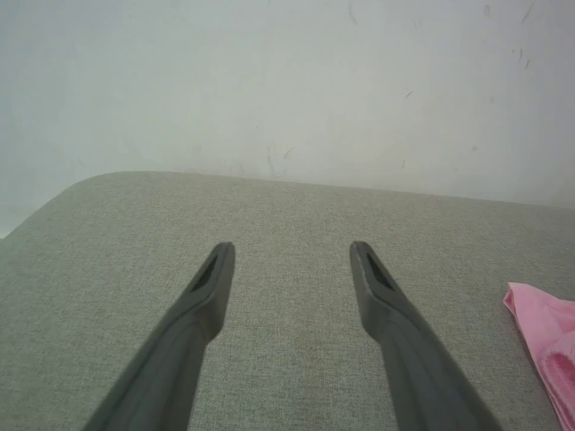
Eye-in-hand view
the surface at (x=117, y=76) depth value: 0.524 m
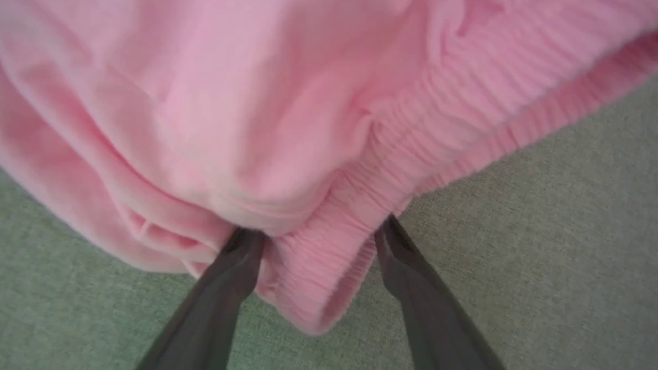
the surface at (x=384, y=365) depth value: 0.114 m
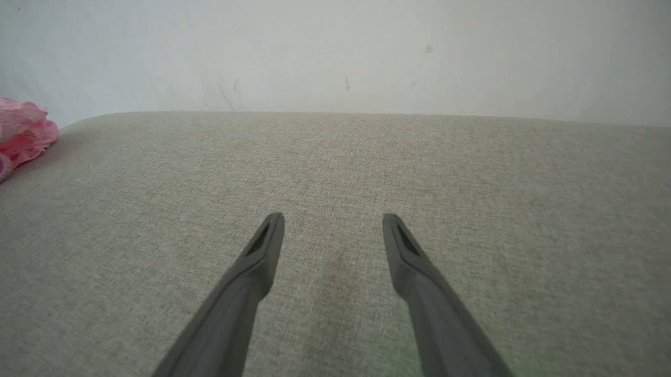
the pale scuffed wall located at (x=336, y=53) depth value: 0.406 m
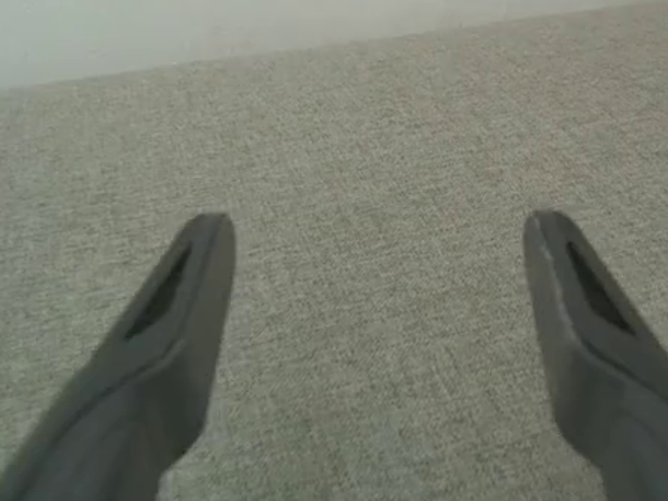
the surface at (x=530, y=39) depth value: 0.308 m
